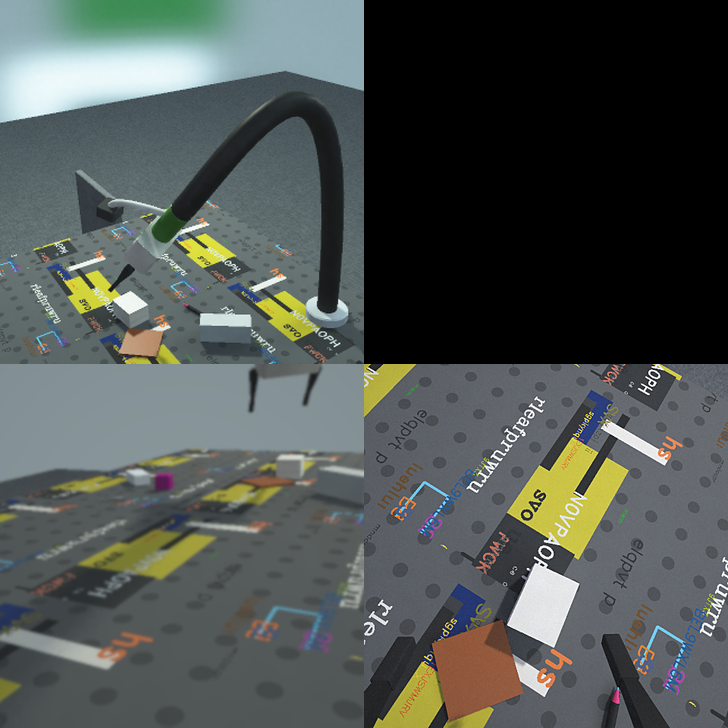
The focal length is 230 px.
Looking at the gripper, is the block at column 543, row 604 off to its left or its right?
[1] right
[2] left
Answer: 1
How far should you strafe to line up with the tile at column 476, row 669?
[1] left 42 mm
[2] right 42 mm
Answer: 1
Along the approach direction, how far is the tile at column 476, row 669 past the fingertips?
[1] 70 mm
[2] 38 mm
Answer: 1
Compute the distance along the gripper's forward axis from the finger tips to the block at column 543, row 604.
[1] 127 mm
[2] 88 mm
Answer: 2
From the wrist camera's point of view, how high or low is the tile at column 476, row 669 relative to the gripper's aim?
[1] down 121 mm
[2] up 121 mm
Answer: 1
